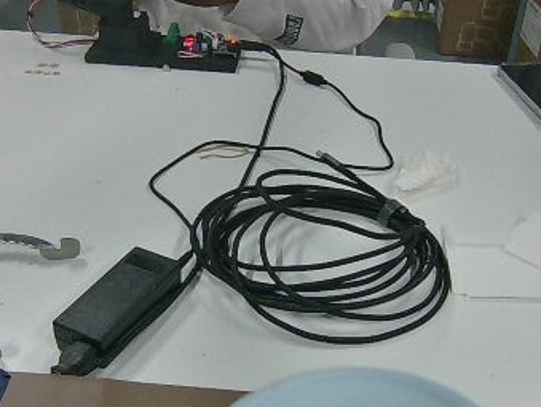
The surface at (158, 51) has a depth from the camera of 99.1 cm.
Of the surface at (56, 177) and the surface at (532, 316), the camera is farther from the surface at (56, 177).
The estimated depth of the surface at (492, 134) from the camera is 85.8 cm.
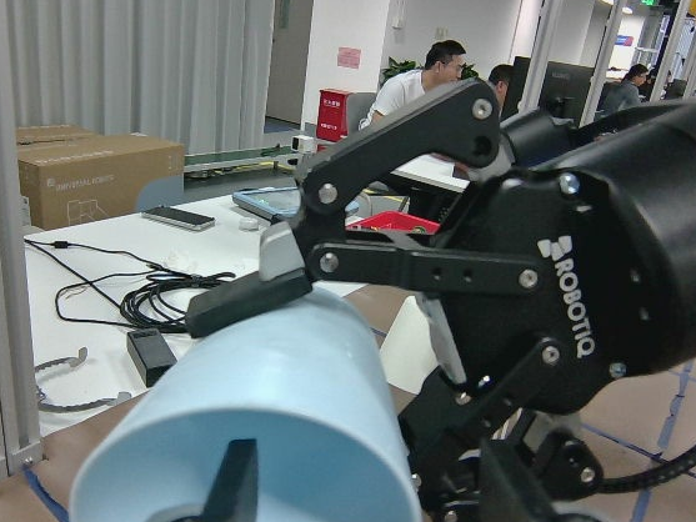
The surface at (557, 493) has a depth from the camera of 19.2 cm.
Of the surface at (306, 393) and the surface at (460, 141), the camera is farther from the surface at (460, 141).
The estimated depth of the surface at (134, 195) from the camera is 305.2 cm.
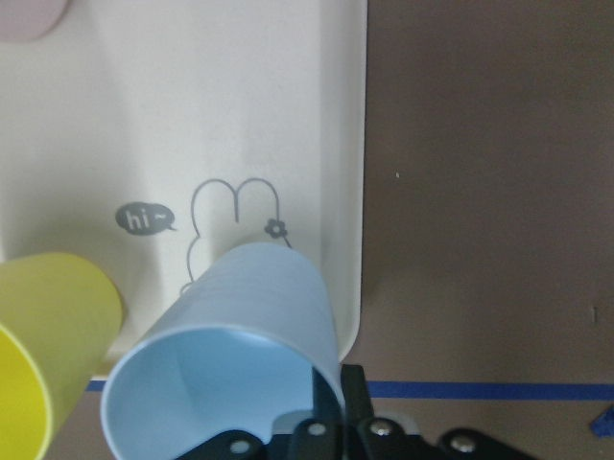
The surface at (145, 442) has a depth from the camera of 15.7 cm.
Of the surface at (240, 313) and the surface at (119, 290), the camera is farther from the surface at (119, 290).
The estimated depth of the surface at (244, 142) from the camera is 23.0 cm.
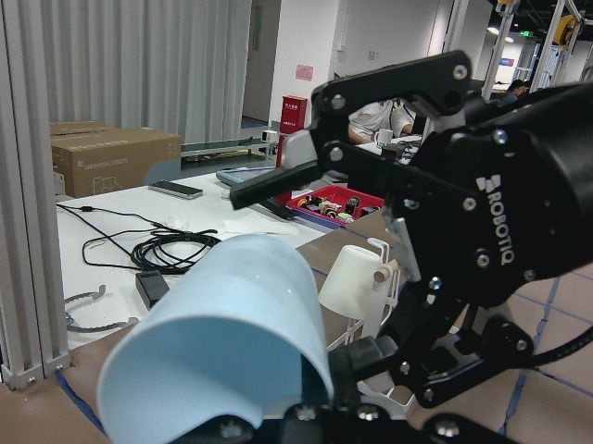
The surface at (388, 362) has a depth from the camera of 19.4 cm.
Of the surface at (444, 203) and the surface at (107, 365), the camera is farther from the surface at (444, 203).
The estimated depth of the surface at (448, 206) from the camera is 17.5 cm.
